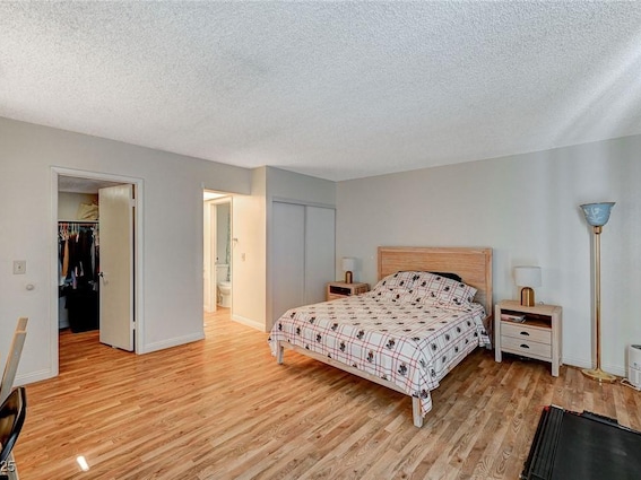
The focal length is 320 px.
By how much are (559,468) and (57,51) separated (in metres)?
3.54

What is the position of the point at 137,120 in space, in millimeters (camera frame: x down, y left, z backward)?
(-1056, 1620, -2765)

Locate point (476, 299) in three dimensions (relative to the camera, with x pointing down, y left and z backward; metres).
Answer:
(0.75, -1.94, -4.03)

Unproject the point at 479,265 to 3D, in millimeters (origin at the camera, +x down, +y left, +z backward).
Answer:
(327, -1991, -4039)

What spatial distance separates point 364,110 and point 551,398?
2.89m

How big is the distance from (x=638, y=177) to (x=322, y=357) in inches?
138

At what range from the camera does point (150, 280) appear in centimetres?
366

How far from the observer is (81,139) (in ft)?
10.3

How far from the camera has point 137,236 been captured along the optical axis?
11.7 feet

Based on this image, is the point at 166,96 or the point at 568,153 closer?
the point at 166,96

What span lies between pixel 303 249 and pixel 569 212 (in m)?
3.40

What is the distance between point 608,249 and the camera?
3281 millimetres

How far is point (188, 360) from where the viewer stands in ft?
11.4

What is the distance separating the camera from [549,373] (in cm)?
326

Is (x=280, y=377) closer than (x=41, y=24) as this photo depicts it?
No

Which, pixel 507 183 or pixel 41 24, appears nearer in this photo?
pixel 41 24

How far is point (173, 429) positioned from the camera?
2.23 metres

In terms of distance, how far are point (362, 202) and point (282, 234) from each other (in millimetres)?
1477

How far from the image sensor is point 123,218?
12.0ft

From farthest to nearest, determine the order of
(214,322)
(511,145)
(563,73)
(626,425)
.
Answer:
(214,322)
(511,145)
(626,425)
(563,73)

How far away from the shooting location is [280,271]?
15.6 ft

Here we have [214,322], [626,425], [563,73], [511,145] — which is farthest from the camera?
[214,322]

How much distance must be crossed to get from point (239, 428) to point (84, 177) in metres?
2.86
